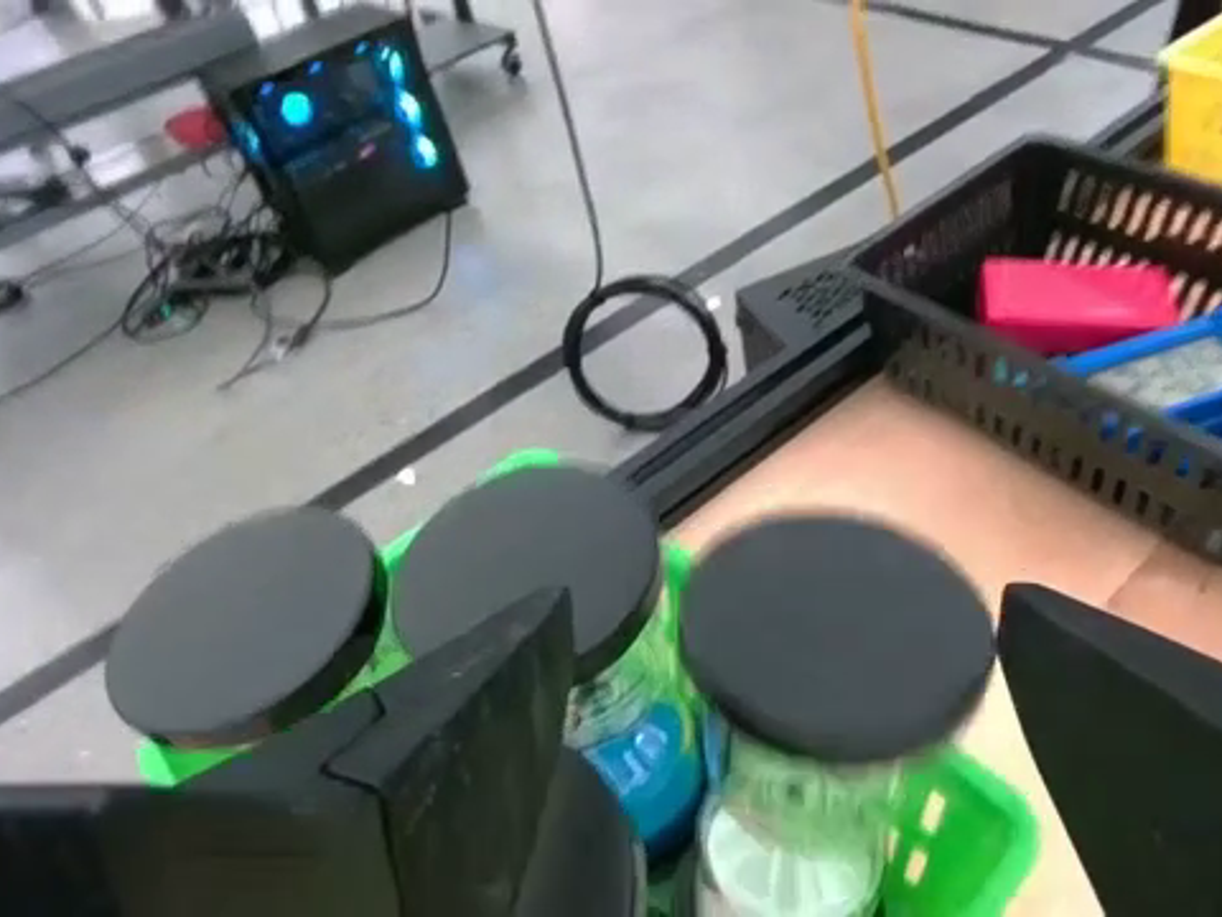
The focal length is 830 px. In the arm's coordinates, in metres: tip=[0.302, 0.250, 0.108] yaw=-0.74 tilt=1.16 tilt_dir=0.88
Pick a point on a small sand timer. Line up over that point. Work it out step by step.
Small sand timer: at (838, 632)
Going straight down, the gripper lands at: (783, 613)
Offset right in the image ~ 0.007 m
Offset up in the image ~ -0.005 m
Image right, in the arm's axes = (cos(yaw), sin(yaw)) = (cos(-0.74), sin(-0.74)) = (0.738, -0.674)
Image up, in the arm's axes = (-sin(yaw), cos(yaw)) = (0.674, 0.738)
Move = offset right * image right + offset up * image up = 0.007 * (0.738, -0.674) + (-0.005) * (0.674, 0.738) = (0.002, -0.008) m
Target = tip + move = (0.302, 0.250) + (0.002, -0.008) = (0.304, 0.242) m
Distance to move = sqrt(0.002**2 + (-0.008)**2) = 0.008 m
Lined up before the move (within 0.02 m)? 0.008 < 0.02, so yes
